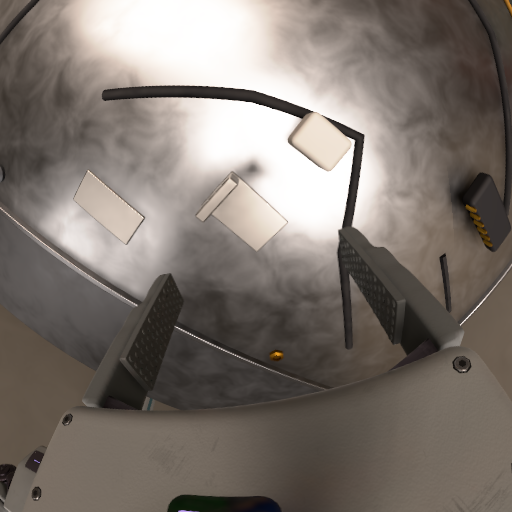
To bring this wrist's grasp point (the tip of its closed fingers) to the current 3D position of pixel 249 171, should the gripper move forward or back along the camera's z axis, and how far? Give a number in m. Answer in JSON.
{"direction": "forward", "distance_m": 0.118}

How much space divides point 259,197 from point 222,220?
50mm

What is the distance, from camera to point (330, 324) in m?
0.37

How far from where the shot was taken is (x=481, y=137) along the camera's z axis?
23.1 cm

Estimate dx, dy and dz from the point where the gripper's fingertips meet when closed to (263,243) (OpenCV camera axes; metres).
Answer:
(0.009, -0.022, 0.155)

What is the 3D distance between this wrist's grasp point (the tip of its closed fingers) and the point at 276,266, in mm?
176

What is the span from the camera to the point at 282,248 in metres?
0.31

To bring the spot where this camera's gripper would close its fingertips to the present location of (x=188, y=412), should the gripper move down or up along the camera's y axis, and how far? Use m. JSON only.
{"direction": "down", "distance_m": 0.027}

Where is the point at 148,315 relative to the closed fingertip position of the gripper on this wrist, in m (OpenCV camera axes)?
(-0.051, 0.021, -0.036)

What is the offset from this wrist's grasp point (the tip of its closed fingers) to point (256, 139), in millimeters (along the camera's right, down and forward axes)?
(1, -130, 101)

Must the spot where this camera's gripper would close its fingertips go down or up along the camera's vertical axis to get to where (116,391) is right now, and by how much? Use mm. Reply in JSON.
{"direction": "down", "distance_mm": 44}

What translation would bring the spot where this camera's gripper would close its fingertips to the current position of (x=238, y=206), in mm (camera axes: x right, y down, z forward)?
(-20, -62, 133)

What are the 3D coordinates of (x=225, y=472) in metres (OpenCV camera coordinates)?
(-0.005, 0.036, 0.031)

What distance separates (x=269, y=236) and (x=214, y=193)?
91 millimetres

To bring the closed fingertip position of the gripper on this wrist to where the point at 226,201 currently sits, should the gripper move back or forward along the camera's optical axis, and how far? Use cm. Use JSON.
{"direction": "forward", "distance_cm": 13.0}

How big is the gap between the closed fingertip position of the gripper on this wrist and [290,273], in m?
0.19

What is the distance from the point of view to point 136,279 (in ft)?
1.07

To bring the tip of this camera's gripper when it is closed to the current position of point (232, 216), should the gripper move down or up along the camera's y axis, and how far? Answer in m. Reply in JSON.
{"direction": "up", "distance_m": 0.052}

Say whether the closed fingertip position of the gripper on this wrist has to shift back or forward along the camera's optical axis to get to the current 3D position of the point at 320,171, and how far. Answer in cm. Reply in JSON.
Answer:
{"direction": "forward", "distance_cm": 11.9}

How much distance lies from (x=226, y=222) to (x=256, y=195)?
0.05 metres
